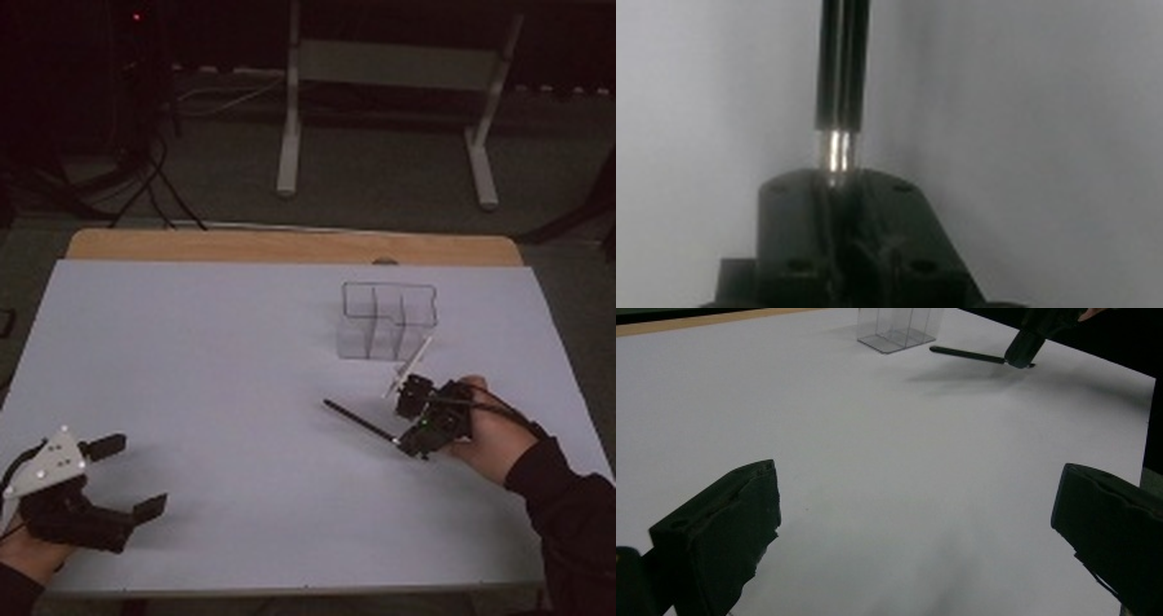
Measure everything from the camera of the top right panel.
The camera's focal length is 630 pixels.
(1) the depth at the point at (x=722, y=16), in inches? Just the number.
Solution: 5.1
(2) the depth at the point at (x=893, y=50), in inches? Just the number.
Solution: 5.3
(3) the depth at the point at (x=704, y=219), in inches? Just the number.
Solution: 5.1
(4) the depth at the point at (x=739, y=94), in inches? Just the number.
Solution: 5.1
